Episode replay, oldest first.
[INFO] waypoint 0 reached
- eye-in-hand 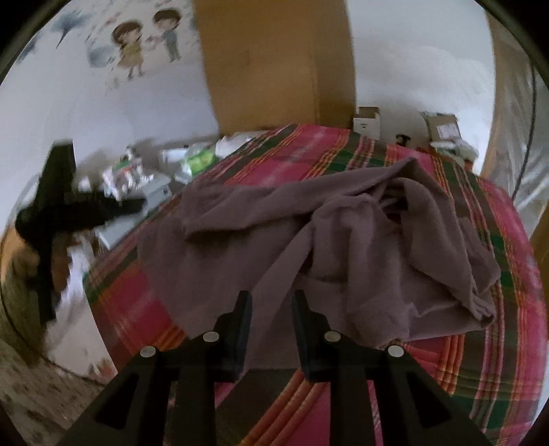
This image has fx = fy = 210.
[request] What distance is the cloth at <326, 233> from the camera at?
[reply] It's 21.3cm away.
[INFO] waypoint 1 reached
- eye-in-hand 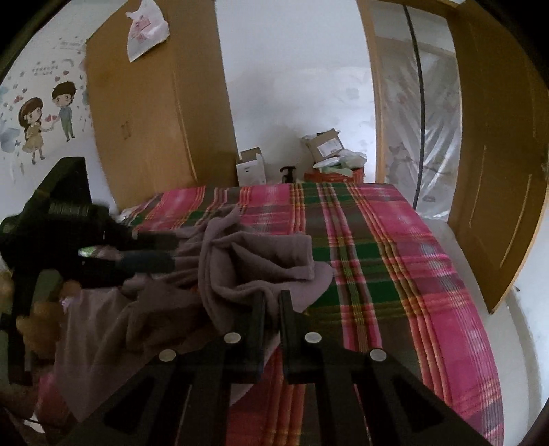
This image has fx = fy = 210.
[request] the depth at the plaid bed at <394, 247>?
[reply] 28.3cm.
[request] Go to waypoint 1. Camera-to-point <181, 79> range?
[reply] That's 70.4cm.
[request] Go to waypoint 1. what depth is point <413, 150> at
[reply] Close to 127.0cm.
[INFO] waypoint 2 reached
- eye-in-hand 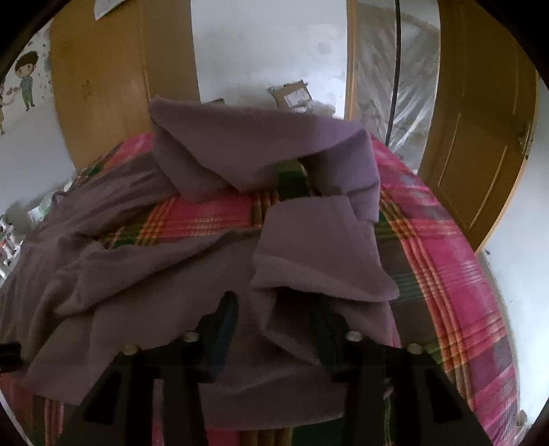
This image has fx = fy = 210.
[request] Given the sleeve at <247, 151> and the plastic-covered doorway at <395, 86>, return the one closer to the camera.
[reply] The sleeve is closer to the camera.
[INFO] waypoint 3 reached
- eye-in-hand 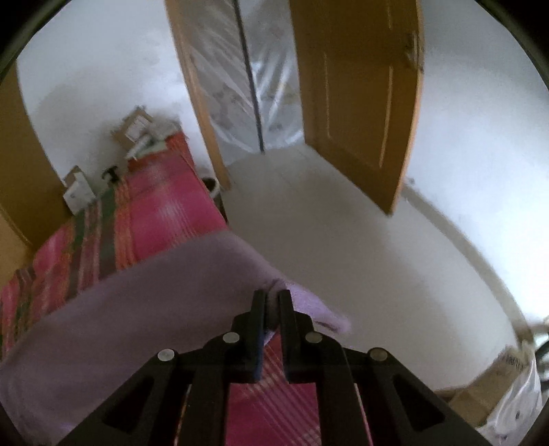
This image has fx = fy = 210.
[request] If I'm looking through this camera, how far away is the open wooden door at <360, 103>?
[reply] That's 87.6cm.
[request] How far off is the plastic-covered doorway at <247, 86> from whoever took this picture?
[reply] The camera is 121.2cm from the plastic-covered doorway at <247, 86>.
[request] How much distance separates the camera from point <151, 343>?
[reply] That's 12.5cm.
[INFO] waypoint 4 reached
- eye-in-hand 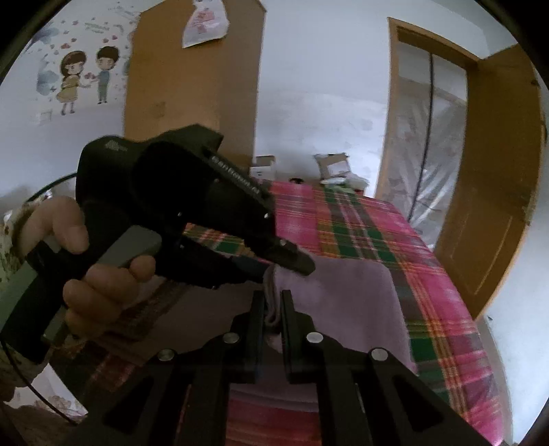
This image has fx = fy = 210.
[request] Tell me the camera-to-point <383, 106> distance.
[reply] Somewhere near 110.2cm.
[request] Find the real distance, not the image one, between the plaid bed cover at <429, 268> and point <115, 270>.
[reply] About 44.5cm.
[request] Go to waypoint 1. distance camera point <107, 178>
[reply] 113.2cm or so.
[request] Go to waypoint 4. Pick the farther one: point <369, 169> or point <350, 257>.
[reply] Farther: point <369, 169>
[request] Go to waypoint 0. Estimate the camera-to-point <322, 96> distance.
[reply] Around 84.3cm.
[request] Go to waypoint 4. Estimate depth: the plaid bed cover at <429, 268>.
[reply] Approximately 31.4cm.
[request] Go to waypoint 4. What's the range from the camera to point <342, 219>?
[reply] I'd estimate 47.2cm.
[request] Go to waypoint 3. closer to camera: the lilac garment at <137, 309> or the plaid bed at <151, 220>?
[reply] Looks like the lilac garment.
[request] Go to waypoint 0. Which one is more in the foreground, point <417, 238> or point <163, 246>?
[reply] Point <417, 238> is nearer.
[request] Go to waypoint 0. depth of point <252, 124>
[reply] Its depth is about 115.4cm.
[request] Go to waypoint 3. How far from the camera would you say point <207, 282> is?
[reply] Maybe 15.4cm.
